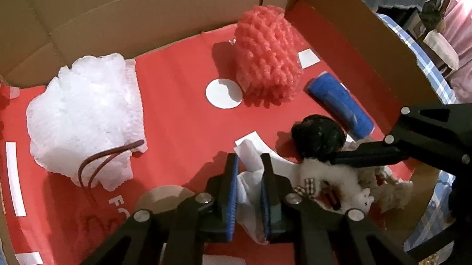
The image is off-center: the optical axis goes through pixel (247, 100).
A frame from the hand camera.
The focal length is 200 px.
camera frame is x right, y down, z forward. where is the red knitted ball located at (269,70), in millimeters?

15, -27, 146

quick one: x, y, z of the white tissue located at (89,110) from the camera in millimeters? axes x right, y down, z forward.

-85, 1, 84

